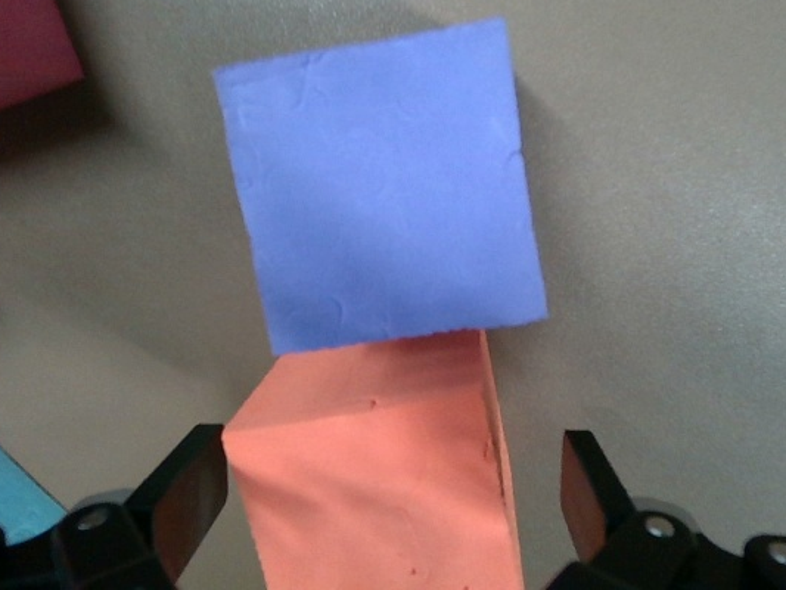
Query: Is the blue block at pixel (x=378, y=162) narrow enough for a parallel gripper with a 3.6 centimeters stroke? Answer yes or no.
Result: No
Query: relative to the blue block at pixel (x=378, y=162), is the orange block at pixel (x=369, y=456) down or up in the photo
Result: Down
